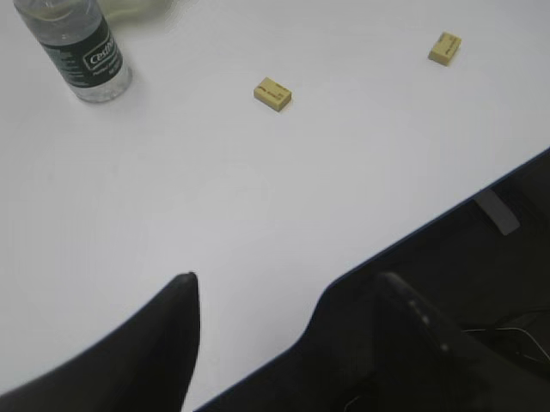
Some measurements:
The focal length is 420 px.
(1) Point [97, 332] and point [528, 149]: how much farther off is the second one (centimeters)?
Solution: 6.9
(2) If you stretched a string from point [253, 35] straight to point [97, 332], how long would it be (centimeters)?
Solution: 32.3
(3) i need the depth for point [486, 273]
Answer in centimeters.
Solution: 104.9
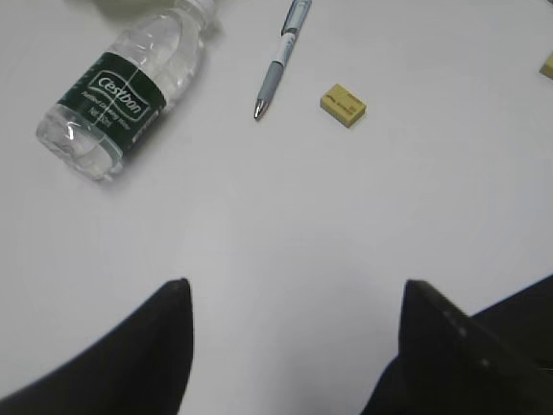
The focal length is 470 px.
(4) If you stretched a string from point [492, 166] straight to point [328, 331], how long would it be (centimeters)?
Solution: 17.7
(5) i need the depth for point [328, 331]
Answer in centimeters.
Solution: 32.0
